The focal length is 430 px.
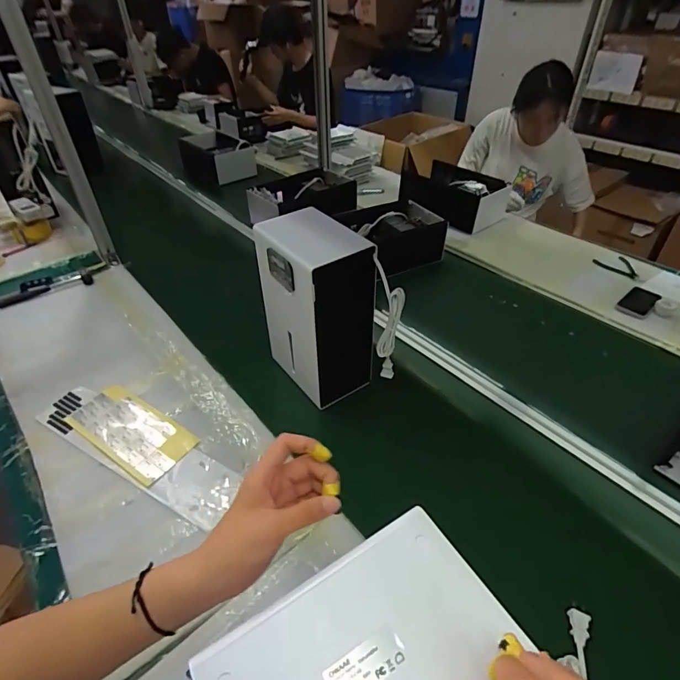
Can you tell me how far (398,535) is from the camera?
0.34 metres

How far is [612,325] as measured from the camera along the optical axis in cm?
104.6

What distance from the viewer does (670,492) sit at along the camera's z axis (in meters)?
0.76

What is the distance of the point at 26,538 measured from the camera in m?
0.72

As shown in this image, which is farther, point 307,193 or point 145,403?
point 307,193

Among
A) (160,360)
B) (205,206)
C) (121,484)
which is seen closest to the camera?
(121,484)

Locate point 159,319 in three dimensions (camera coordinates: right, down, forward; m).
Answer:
(-0.484, -0.054, 1.151)

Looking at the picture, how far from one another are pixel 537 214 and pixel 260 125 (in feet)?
4.80

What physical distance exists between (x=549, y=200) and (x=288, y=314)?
1.46 metres

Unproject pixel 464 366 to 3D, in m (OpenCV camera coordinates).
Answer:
(0.291, 0.061, 1.002)

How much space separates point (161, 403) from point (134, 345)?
0.25 metres

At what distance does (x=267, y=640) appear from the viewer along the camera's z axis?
0.30 meters

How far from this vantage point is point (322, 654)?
0.29m

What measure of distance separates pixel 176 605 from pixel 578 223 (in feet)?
6.75

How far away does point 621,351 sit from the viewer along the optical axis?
1028mm

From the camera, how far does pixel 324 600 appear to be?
0.31 m

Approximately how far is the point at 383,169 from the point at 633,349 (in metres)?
1.41

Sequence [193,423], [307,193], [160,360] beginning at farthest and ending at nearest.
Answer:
[307,193] > [160,360] > [193,423]

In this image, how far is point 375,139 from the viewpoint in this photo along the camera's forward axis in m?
2.03

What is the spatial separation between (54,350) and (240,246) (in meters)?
0.83

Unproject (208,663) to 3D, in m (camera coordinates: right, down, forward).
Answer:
(-0.087, 0.215, 0.285)

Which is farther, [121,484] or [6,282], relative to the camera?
[6,282]

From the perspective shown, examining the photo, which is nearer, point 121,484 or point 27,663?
point 27,663
